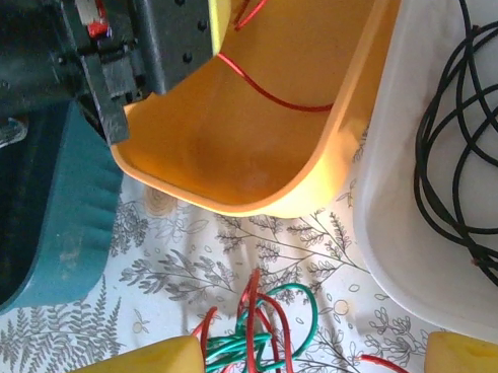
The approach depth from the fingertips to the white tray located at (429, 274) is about 10.9 centimeters.
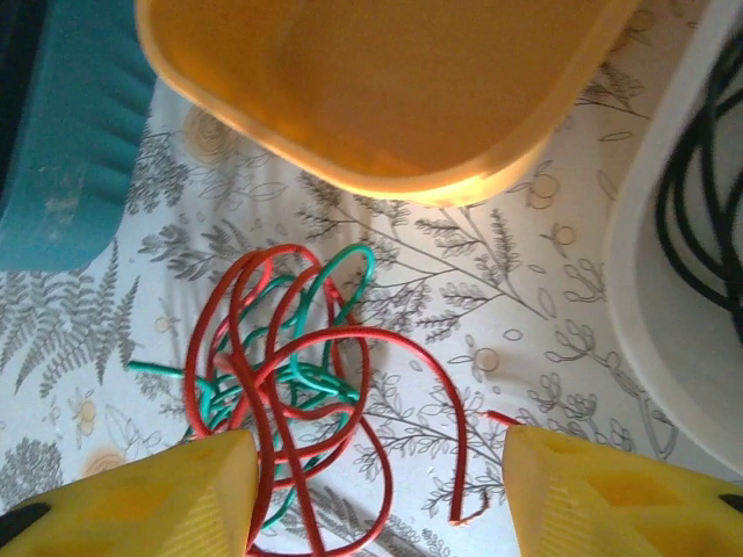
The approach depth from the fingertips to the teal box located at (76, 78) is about 14.7 centimeters.
